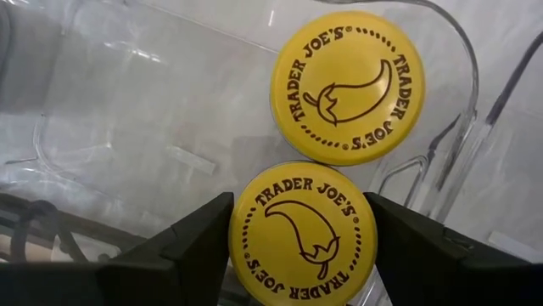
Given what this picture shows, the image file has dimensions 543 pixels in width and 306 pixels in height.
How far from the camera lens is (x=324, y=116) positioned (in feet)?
0.282

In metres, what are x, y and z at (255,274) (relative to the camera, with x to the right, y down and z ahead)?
(-0.006, 0.036, 0.084)

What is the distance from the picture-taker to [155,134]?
210 millimetres

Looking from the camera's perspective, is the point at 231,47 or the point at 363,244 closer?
the point at 363,244

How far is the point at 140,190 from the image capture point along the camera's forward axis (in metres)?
0.217

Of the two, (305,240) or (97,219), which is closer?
(305,240)

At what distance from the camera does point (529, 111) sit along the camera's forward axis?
0.186m

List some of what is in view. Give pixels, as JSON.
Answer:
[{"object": "clear bin", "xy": [111, 111]}]

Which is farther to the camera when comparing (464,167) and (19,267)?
(464,167)

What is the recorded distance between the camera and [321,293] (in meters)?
0.082

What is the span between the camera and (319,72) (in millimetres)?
85

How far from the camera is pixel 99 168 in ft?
0.714

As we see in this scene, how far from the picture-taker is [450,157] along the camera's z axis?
0.636ft

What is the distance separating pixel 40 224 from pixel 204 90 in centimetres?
17.0

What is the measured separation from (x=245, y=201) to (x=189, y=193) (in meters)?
0.140

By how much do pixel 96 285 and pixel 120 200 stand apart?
210mm

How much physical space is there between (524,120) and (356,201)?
7.22 inches

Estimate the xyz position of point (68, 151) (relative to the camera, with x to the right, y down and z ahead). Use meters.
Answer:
(-0.165, -0.003, 0.218)
